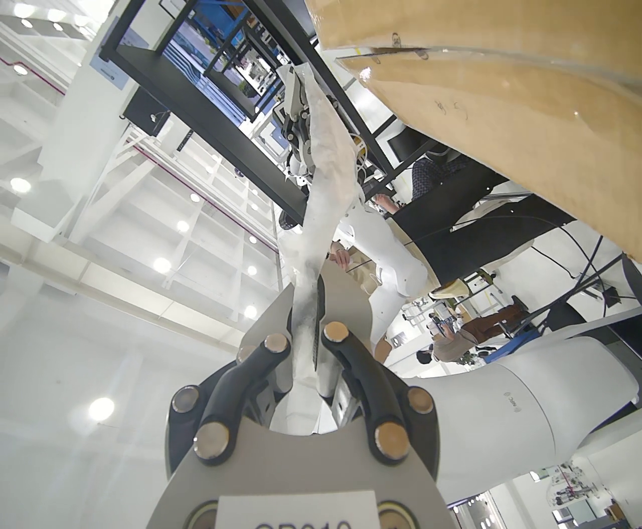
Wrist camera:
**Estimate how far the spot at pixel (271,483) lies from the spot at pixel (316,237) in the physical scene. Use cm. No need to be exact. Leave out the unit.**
8

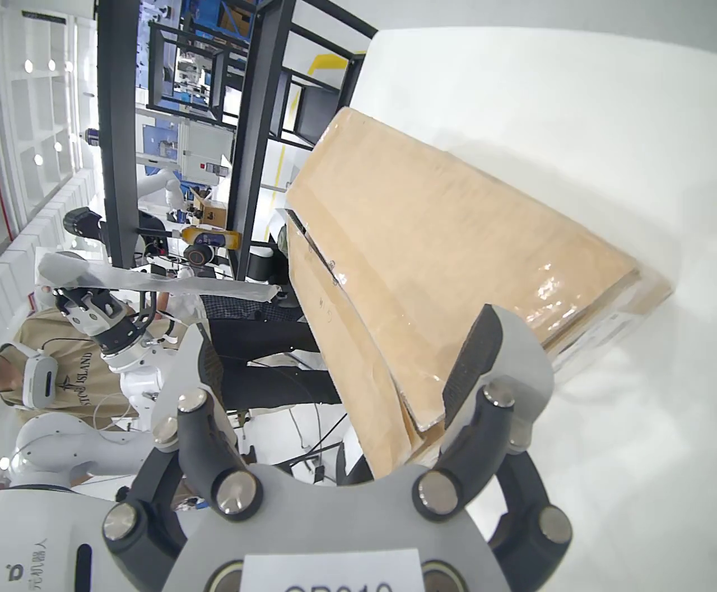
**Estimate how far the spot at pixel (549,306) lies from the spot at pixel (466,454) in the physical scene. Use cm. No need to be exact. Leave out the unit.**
9

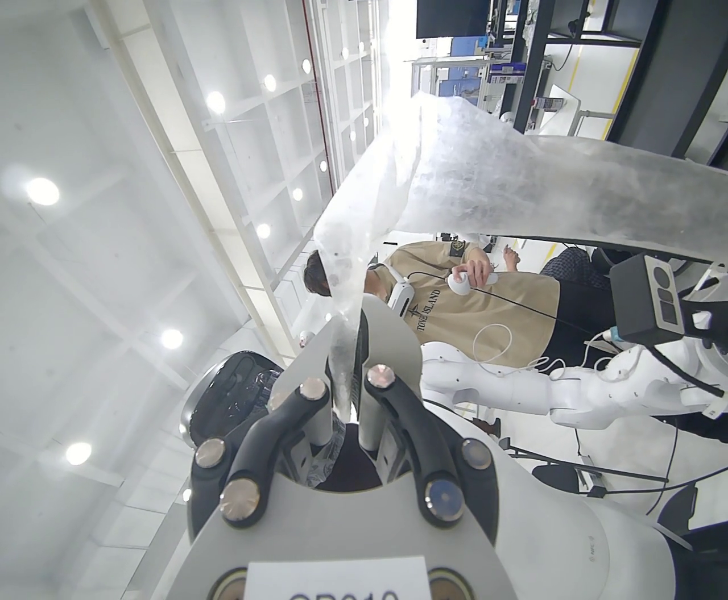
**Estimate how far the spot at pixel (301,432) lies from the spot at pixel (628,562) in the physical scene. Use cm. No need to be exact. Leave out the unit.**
70

